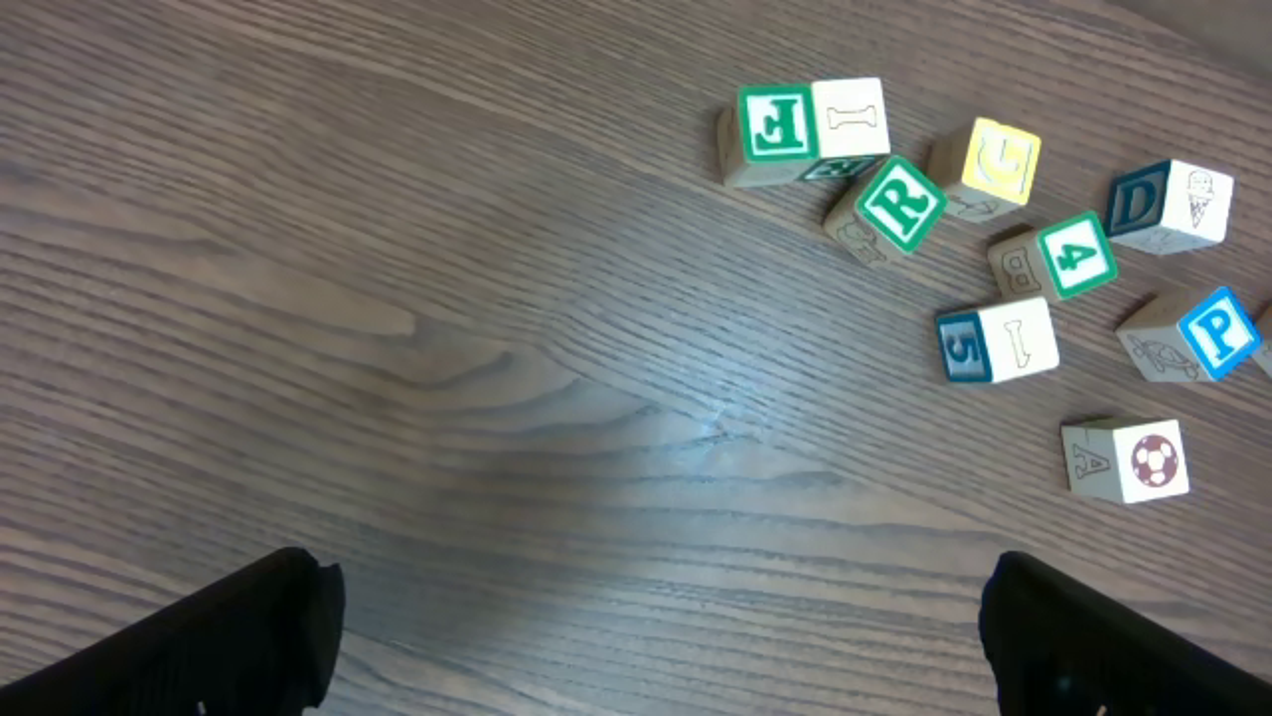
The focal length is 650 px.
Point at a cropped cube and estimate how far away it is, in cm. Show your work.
Pixel: (1173, 197)
Endpoints: (1160, 253), (1177, 161)
Size in the image = √((1177 − 1160)² + (253 − 161)²) = 94 px
Physical size ≈ 4.1 cm
Depth = focal length × physical size ÷ size in the image = 650 × 4.1 ÷ 94 = 28.4 cm
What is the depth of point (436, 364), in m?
0.253
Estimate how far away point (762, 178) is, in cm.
26.3
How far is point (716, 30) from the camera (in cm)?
27.7
